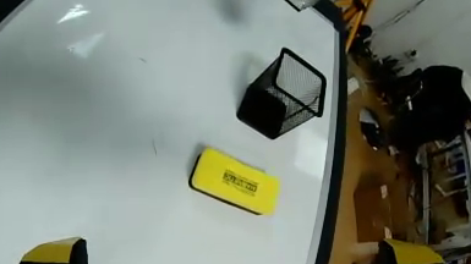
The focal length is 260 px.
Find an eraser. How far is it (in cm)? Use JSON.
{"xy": [235, 180], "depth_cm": 30.3}
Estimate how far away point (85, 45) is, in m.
0.300
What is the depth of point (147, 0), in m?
0.376
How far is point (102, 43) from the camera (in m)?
0.314
